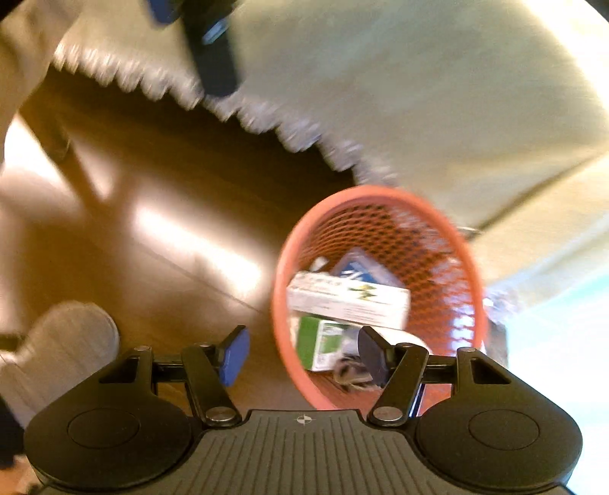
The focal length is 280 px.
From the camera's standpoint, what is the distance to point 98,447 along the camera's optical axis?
0.036m

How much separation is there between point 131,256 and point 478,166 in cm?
37.3

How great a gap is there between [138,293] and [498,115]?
390 mm

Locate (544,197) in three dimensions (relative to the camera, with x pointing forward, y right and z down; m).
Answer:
(0.183, 0.211, -0.057)

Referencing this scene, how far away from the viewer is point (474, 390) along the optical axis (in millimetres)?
58

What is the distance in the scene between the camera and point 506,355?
331 mm

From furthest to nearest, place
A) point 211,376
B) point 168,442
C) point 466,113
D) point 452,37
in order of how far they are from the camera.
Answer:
point 466,113, point 452,37, point 211,376, point 168,442

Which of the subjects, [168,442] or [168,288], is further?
[168,288]

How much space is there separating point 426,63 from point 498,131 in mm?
82

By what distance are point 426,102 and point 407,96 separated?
0.051ft

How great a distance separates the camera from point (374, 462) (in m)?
0.042

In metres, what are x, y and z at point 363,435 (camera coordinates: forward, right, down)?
(0.050, 0.011, 0.035)

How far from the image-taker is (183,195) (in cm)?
31.7

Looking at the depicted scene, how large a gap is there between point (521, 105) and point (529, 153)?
0.047 meters

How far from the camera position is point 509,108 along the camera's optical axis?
154mm

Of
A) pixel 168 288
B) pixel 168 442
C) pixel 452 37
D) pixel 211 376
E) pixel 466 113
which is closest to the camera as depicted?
pixel 168 442

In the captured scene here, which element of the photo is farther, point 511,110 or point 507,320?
point 507,320

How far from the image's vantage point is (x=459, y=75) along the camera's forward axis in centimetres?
15.1

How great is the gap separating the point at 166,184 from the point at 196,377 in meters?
0.312

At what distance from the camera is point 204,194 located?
323 millimetres

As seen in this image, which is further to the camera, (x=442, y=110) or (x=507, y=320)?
(x=507, y=320)

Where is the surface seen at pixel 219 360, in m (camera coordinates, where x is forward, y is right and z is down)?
(0.087, -0.029, 0.032)

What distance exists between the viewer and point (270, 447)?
0.152 ft
